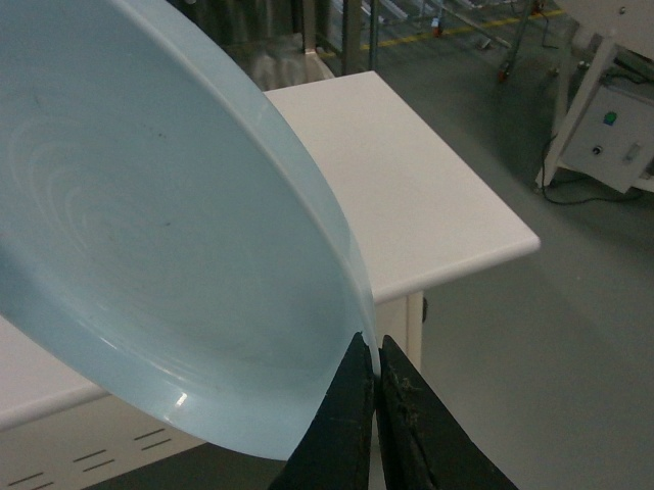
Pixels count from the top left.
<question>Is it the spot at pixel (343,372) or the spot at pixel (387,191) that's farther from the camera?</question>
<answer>The spot at pixel (387,191).</answer>
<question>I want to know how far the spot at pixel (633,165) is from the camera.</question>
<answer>135.4 centimeters.</answer>
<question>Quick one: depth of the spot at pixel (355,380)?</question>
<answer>8.0 centimeters.</answer>
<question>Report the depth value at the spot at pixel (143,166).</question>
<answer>10.4 centimeters.</answer>
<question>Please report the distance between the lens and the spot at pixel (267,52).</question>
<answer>137.3 centimeters.</answer>
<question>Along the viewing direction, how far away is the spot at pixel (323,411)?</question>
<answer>7.2 centimeters.</answer>
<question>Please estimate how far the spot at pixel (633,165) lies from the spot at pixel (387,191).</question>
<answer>123.6 centimeters.</answer>
